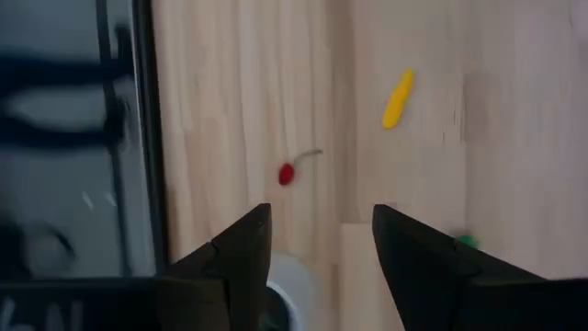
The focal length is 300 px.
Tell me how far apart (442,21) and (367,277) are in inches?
11.64

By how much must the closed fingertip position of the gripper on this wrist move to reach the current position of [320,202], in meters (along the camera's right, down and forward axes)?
(0.019, 0.023, 0.255)

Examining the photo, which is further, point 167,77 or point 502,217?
point 167,77

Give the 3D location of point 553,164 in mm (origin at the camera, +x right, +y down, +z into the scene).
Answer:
(254, -4, 290)

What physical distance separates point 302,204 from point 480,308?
1.045 ft

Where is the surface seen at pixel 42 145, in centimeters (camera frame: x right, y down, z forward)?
(-41.5, -3.7, 48.1)

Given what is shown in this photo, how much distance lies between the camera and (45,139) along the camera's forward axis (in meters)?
0.48

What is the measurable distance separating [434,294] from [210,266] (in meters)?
0.05

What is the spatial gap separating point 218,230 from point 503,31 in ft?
1.32

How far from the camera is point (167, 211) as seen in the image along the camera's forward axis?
43.3 cm

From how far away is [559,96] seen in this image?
0.28 m

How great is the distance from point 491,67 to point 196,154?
0.36m

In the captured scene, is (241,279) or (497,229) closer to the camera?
(241,279)

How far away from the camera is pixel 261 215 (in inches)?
3.67

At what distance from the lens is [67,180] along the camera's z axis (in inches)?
18.61

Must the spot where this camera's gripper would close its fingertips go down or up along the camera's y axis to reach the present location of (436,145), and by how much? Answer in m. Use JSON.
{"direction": "up", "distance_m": 0.044}

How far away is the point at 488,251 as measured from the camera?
0.31m

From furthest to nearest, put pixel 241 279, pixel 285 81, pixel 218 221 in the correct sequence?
1. pixel 218 221
2. pixel 285 81
3. pixel 241 279

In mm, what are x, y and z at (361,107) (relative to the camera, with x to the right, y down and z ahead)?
(75, -70, 341)

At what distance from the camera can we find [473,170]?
312mm

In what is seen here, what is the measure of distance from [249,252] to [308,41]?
1.082 ft

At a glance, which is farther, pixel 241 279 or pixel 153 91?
pixel 153 91

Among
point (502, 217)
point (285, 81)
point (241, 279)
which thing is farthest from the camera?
point (285, 81)

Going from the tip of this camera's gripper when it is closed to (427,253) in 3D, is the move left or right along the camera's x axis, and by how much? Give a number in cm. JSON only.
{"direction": "right", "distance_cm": 2.2}

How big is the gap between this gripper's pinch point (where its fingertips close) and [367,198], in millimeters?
249

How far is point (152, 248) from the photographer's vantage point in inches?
17.11

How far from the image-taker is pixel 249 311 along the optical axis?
0.08 meters
